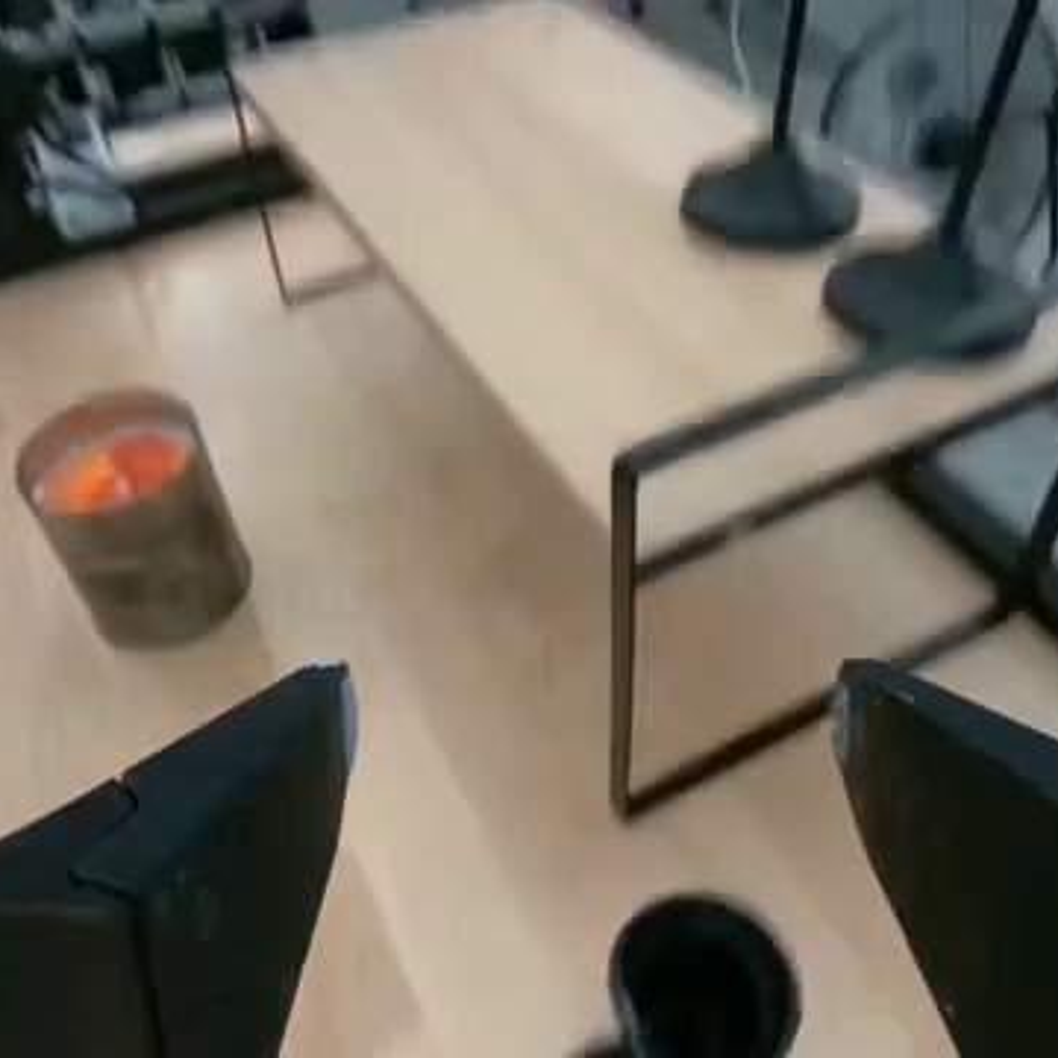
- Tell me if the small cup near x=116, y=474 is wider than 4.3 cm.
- yes
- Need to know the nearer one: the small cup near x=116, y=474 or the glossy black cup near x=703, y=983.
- the glossy black cup
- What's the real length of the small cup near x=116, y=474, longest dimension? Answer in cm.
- 11 cm
